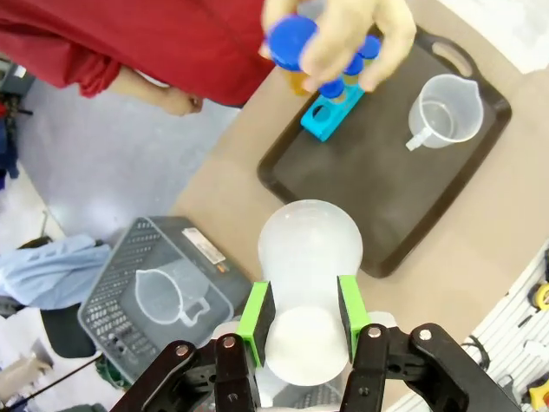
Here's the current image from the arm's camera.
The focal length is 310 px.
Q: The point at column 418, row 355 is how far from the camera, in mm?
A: Around 88 mm
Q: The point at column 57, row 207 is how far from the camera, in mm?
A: Around 1862 mm
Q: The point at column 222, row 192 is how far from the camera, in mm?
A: Around 571 mm
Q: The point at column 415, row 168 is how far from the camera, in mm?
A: Around 484 mm
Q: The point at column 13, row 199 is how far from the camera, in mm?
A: Around 2028 mm
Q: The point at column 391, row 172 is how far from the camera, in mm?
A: Around 495 mm
